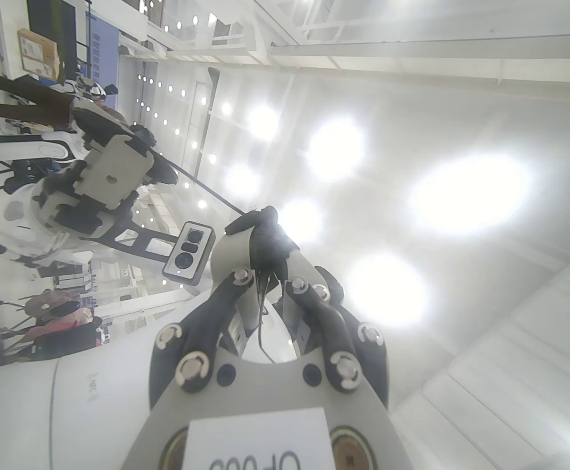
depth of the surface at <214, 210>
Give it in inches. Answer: Roughly 222.3 inches from the viewpoint.
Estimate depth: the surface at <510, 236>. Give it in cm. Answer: I'd say 316.7 centimeters.
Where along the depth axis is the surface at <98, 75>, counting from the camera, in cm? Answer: The camera is 458.0 centimeters from the surface at <98, 75>.
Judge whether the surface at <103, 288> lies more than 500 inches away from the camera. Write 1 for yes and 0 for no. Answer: 0
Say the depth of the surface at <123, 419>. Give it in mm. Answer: It's about 280 millimeters away.
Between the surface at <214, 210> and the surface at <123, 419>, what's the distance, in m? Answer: About 5.645 meters, straight-line.
